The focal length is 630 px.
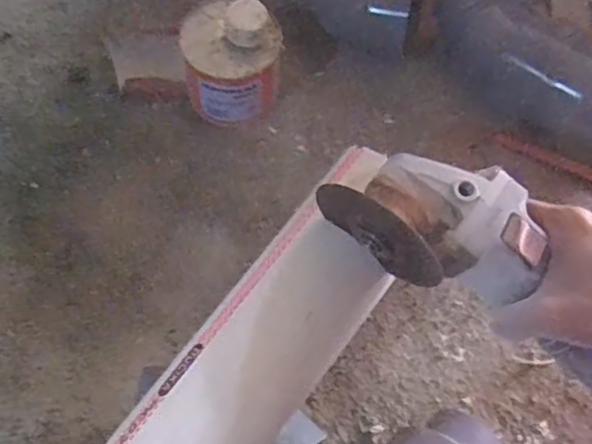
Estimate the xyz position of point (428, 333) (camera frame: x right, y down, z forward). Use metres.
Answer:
(0.125, 0.106, 0.596)

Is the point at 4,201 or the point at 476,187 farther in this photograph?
the point at 4,201

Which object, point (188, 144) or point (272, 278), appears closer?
point (272, 278)

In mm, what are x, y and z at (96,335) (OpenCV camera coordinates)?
(-192, 109, 600)

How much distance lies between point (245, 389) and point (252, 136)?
1.178 feet

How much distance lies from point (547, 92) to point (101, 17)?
1.703 feet

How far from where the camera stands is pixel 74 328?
0.603 metres

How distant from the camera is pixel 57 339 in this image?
59.7 cm

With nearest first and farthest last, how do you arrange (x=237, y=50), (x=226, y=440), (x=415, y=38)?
(x=226, y=440)
(x=237, y=50)
(x=415, y=38)

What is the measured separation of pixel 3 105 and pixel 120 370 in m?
0.347

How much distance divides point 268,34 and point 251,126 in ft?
0.349

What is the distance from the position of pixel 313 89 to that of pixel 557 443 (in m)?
0.433

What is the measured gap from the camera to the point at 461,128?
27.86 inches

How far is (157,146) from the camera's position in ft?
2.278

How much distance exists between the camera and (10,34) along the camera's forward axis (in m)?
0.776

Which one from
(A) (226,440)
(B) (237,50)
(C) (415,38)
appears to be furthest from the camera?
(C) (415,38)

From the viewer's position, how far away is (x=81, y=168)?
685mm

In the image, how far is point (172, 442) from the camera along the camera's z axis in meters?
0.376

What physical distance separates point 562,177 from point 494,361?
0.736 feet

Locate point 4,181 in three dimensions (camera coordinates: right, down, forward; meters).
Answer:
(-0.312, -0.042, 0.675)

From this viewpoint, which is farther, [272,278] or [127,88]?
[127,88]

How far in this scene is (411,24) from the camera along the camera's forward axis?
0.704m

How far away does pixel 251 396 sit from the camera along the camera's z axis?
400mm
